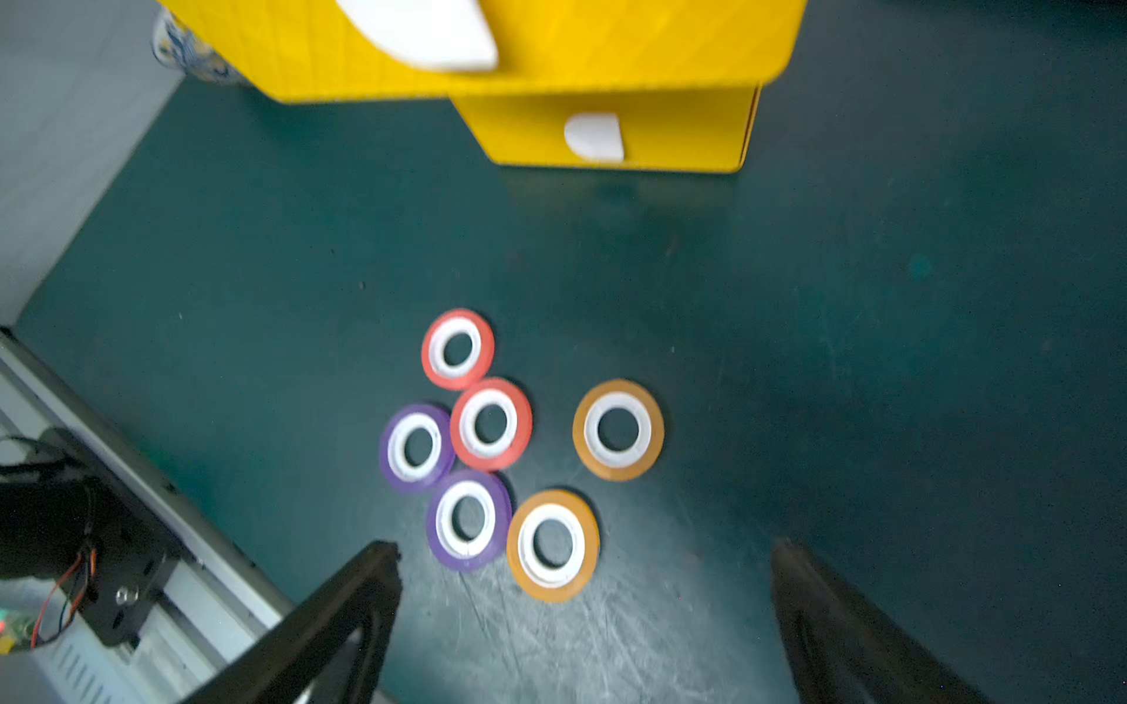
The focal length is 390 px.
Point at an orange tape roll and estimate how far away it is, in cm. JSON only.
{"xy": [616, 465], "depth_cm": 23.4}
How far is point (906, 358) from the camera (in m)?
0.22
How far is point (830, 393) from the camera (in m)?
0.22
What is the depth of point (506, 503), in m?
0.24
